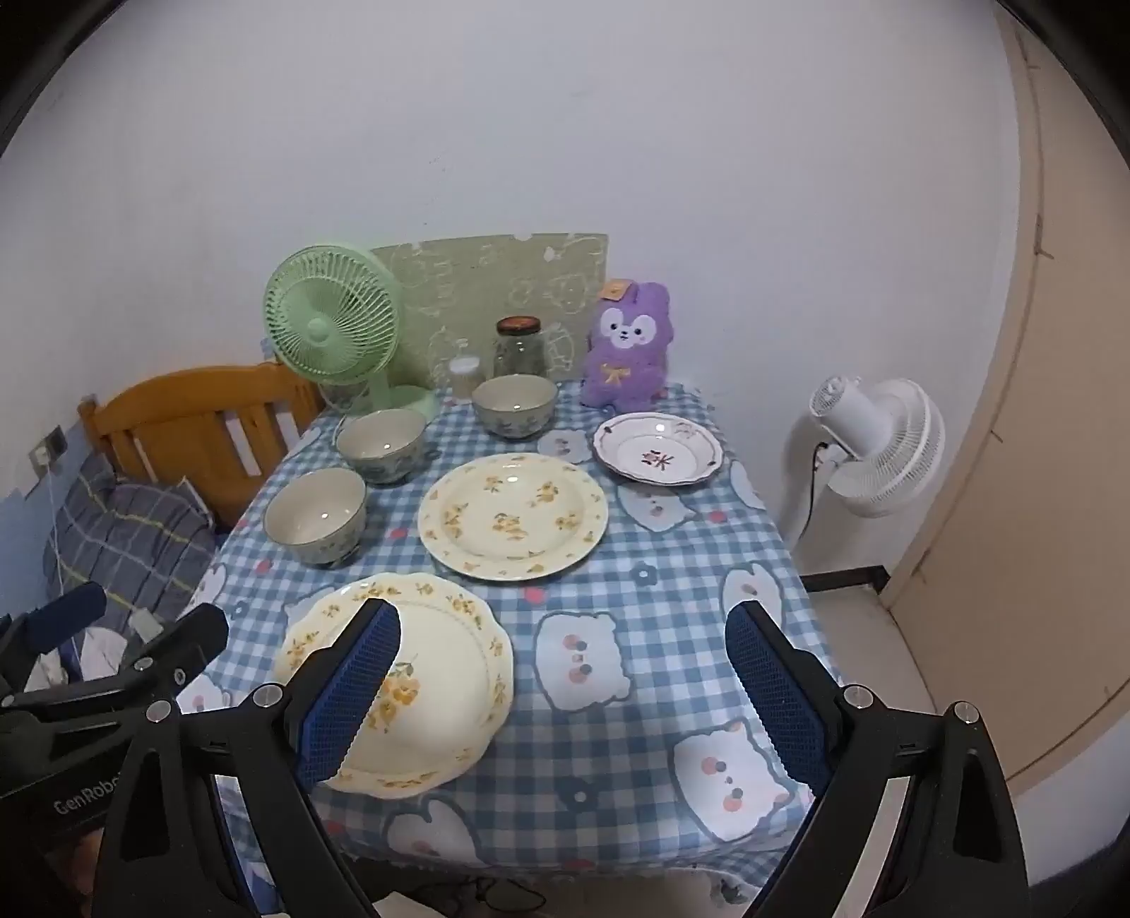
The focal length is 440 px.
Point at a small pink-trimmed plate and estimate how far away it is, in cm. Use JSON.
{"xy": [653, 448], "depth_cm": 61.0}
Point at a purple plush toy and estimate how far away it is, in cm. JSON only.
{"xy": [626, 364], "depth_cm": 65.6}
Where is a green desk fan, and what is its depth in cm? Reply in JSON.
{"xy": [331, 301], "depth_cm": 46.5}
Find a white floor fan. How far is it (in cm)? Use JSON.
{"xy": [881, 457], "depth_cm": 63.4}
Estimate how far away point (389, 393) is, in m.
0.684
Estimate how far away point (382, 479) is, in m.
0.529
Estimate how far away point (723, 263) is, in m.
0.658
